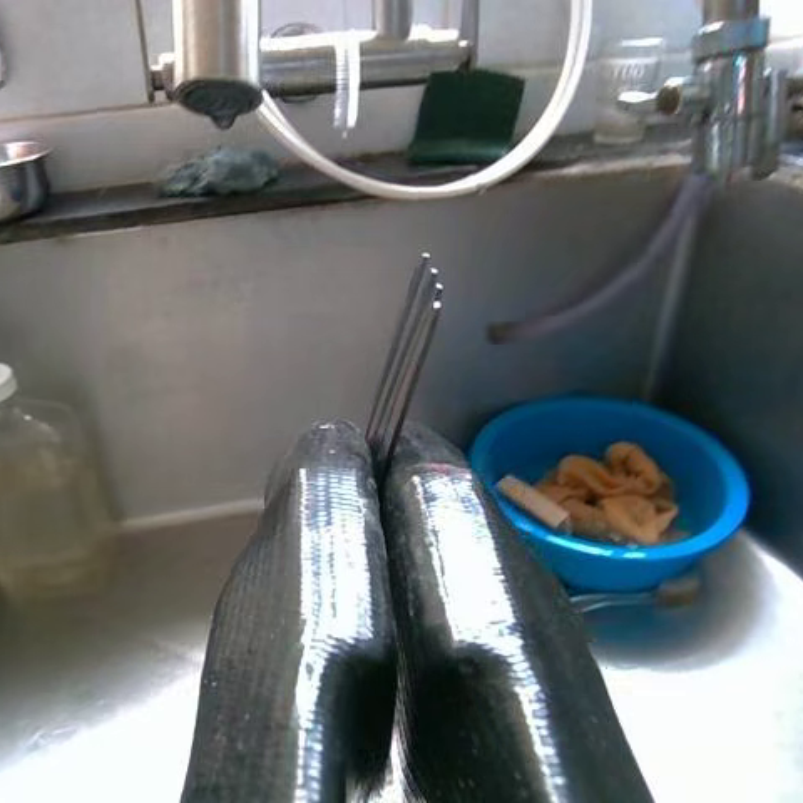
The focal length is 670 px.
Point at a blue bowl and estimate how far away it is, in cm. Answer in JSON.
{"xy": [524, 442], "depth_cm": 48.5}
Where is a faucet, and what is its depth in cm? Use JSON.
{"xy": [736, 101], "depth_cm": 25.4}
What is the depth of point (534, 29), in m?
0.424
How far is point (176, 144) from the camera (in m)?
0.422
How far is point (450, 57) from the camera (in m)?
0.388
